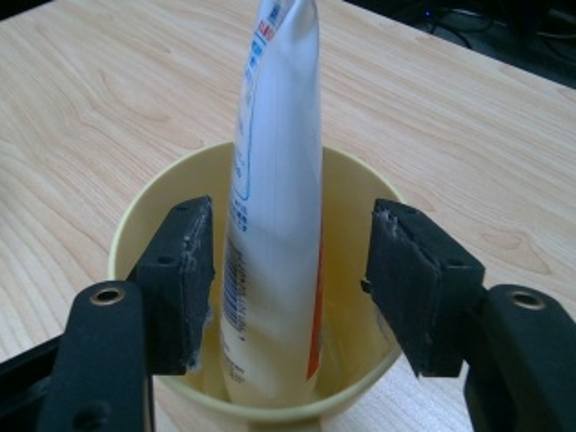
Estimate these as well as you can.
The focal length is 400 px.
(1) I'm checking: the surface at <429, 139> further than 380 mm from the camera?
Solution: No.
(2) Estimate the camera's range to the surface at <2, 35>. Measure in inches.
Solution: 14.2 in.
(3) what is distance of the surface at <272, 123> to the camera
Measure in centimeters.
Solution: 8.1 cm.
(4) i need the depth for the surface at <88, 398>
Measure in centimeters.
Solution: 4.7 cm.
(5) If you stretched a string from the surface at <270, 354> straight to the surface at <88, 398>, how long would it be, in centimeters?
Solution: 6.6 cm.
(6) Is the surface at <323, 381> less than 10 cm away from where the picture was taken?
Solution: No.
